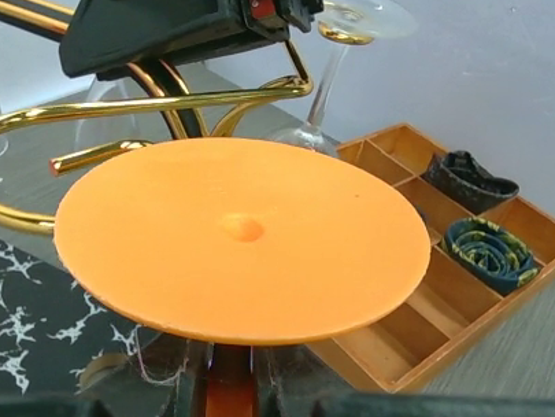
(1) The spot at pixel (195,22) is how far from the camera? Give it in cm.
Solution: About 18.7 cm.
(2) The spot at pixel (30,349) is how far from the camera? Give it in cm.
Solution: About 38.5 cm.
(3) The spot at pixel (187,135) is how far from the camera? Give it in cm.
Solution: About 22.3 cm.
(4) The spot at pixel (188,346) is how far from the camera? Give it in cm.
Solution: About 10.1 cm.
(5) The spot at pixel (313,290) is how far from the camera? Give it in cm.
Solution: About 9.5 cm.
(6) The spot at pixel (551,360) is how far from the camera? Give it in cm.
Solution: About 51.7 cm.
